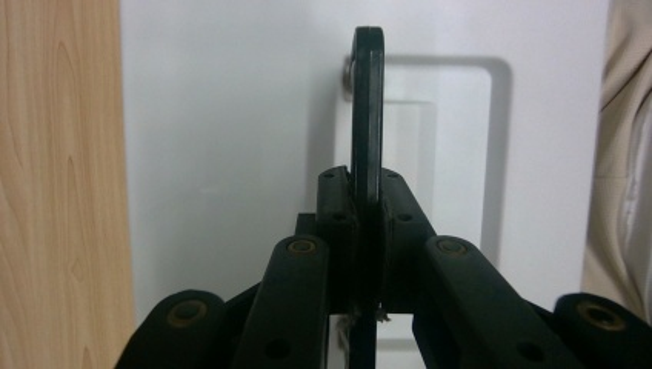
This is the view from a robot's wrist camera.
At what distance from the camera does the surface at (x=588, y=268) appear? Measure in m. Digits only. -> 0.31
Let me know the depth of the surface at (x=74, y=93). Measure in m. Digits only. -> 0.29
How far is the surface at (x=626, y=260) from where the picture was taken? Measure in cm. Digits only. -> 29
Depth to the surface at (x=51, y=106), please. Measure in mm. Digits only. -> 290
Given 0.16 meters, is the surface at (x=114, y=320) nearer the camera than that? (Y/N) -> N
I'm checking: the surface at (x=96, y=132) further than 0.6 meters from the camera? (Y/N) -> N
